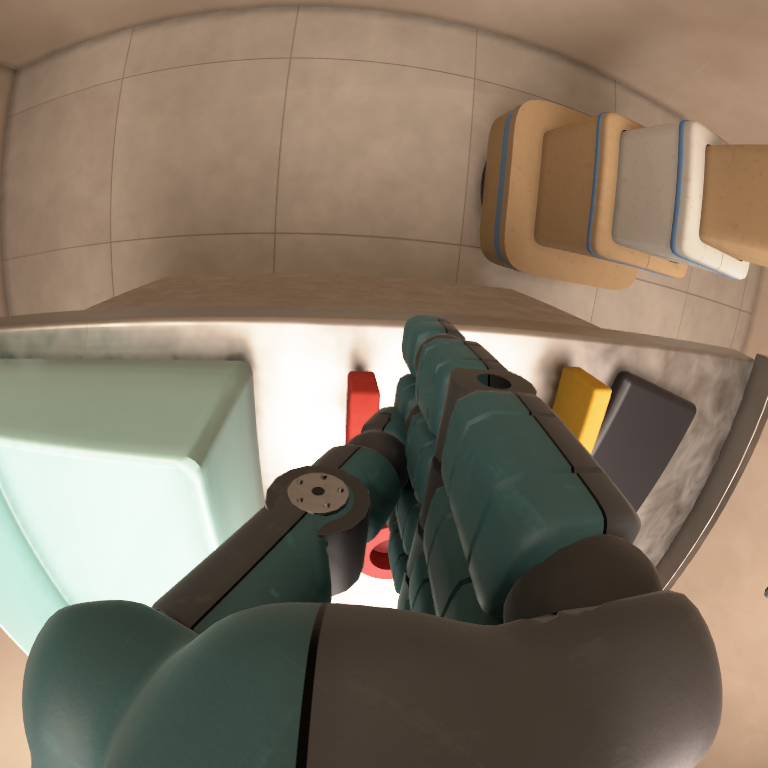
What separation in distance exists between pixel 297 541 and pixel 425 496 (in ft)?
0.146

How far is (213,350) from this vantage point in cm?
26.5

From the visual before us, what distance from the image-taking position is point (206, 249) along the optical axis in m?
0.983

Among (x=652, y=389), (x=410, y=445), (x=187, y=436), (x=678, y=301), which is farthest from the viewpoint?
(x=678, y=301)

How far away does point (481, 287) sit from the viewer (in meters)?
0.931

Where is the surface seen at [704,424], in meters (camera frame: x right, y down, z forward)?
(0.433, 0.055, 0.382)

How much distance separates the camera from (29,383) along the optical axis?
19.1 centimetres

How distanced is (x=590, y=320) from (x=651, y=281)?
35.1cm

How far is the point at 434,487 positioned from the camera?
10.9 centimetres

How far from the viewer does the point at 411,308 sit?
58.1 cm

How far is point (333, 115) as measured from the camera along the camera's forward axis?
0.879 meters

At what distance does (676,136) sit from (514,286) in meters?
0.751

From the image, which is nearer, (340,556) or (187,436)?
(340,556)

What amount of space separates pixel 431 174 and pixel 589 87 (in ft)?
2.332

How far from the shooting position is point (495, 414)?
0.079 metres

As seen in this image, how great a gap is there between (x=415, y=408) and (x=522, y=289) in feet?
3.764

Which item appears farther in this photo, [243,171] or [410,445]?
[243,171]

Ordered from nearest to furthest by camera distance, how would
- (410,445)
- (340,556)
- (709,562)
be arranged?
(340,556)
(410,445)
(709,562)

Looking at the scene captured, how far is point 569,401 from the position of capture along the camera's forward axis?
0.944 feet

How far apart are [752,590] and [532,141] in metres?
2.420

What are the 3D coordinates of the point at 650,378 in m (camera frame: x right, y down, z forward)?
(0.283, -0.006, 0.334)

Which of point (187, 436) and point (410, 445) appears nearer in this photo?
point (410, 445)

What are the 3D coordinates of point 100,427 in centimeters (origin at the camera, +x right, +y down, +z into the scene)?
(-14.8, 2.3, 15.9)
